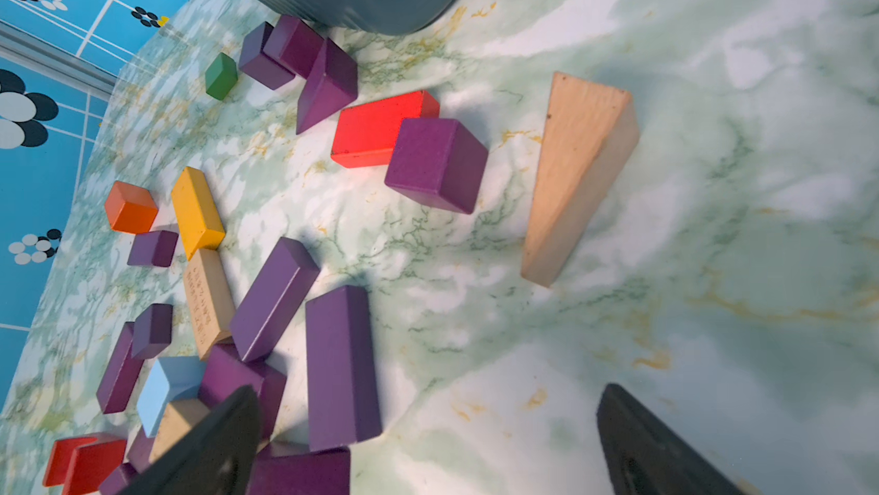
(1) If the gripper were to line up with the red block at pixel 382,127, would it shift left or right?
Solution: Left.
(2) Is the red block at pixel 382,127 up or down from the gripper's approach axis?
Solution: Up.
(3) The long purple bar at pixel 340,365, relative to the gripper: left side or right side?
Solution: Left.
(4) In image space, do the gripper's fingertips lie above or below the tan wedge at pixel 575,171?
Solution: Below.
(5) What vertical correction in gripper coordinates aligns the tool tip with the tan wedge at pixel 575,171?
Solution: 5.0 cm up.
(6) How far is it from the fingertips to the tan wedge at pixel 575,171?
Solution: 7.6 cm.
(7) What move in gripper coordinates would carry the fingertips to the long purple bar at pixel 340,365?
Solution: 3.5 cm left, 3.6 cm down, 4.3 cm forward.
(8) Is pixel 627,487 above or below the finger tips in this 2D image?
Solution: Below.
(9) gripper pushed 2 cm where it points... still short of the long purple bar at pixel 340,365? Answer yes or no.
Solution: Yes.
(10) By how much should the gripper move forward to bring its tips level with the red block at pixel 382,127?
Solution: 11.2 cm.
